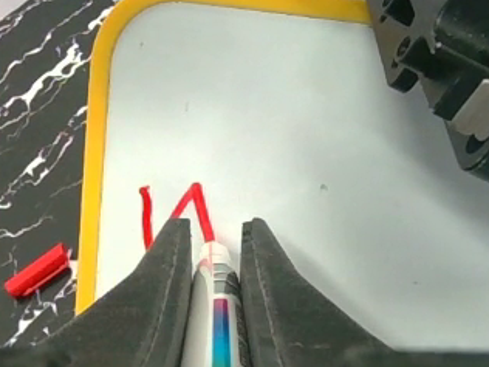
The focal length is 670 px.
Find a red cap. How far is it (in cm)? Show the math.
Position in the image: (48, 265)
Edge pixels: (10, 293), (67, 253)
Apparent size = √((67 − 10)² + (293 − 253)²) = 70 px
Physical size ≈ 4.1 cm
Distance = focal length × physical size / apparent size = 670 × 4.1 / 70 = 39.2 cm
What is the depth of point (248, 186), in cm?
17.1
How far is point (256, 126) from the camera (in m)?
0.171
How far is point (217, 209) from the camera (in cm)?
17.3
